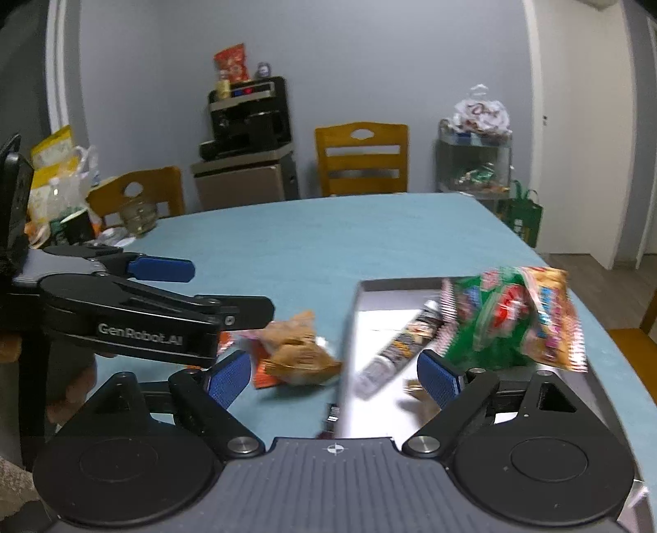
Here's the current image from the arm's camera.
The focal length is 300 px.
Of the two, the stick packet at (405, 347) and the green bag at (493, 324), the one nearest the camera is the green bag.
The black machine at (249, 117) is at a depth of 123.1 cm.
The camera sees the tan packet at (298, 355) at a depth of 22.8 cm.
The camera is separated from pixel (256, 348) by 29.3 cm.
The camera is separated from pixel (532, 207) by 135.4 cm.
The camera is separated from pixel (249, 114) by 127.5 cm.
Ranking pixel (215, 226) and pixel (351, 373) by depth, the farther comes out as pixel (215, 226).
